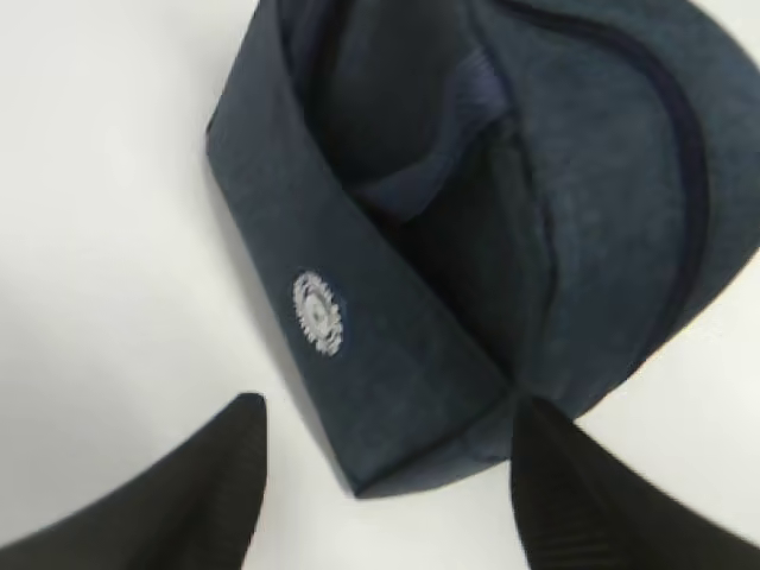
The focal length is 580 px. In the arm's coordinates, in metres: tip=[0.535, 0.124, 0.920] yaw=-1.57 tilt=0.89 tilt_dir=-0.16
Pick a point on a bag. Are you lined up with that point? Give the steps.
Bag: at (476, 214)
Going straight down, the gripper lands at: (313, 517)
Gap right in the picture ≈ 0.023 m
Gap up in the picture ≈ 0.059 m
Picture right, in the arm's axes = (cos(yaw), sin(yaw)) = (cos(-1.57), sin(-1.57)) = (0.001, -1.000)
Picture up, in the arm's axes = (-sin(yaw), cos(yaw)) = (1.000, 0.001)
Move = gap right · picture right + gap up · picture up = 0.023 · (0.001, -1.000) + 0.059 · (1.000, 0.001) = (0.059, -0.023) m
New position = tip + move = (0.535, 0.124) + (0.059, -0.023) = (0.594, 0.101) m
Distance to move = √(0.059² + (-0.023)²) = 0.063 m
Lined up (within 0.02 m)? 0.063 ≥ 0.02, so no
